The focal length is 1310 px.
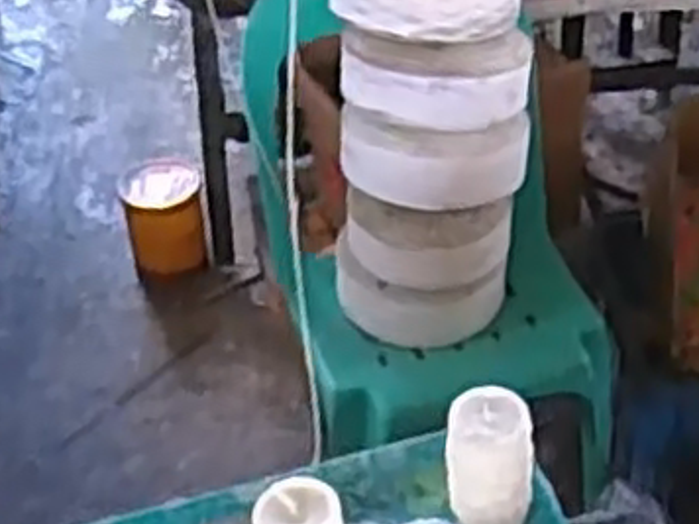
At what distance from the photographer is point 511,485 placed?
3.098 ft

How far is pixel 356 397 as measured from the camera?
4.974 feet

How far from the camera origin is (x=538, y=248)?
5.309ft

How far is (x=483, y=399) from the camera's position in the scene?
0.934m

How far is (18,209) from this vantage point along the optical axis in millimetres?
2306

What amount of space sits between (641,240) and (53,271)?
942 millimetres

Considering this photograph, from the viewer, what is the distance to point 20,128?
250.3 centimetres

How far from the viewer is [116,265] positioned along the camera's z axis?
219.1 centimetres

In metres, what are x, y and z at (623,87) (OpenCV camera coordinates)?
(0.515, -0.329, 2.425)

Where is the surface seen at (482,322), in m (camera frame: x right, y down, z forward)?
(0.161, 0.073, 1.589)

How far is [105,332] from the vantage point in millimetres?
2078

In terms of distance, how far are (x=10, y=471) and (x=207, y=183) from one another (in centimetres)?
52.0

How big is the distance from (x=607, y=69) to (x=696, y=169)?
0.654 metres

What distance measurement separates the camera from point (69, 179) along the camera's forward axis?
2.378 metres

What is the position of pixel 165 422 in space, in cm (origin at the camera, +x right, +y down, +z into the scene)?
(-25.8, 22.9, 197.3)

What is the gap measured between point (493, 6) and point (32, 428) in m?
0.946
